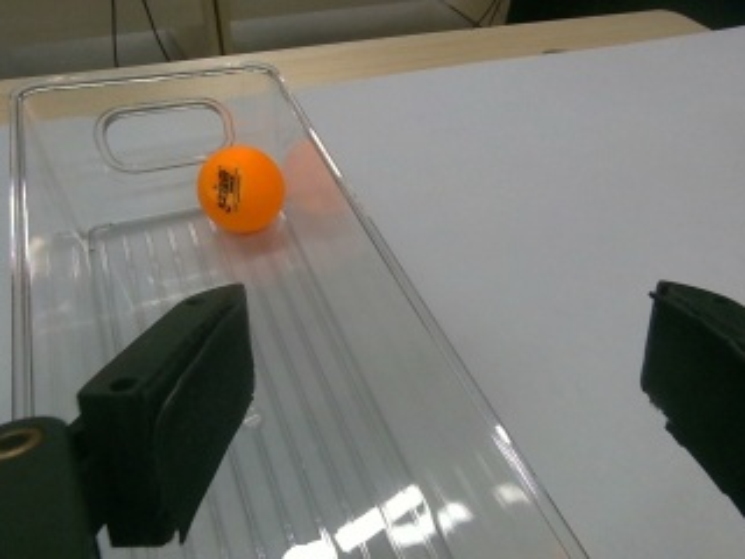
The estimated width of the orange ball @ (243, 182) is 1.5 inches.
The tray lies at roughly 7.2 inches from the camera.
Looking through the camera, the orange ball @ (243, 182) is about 8.9 inches away.
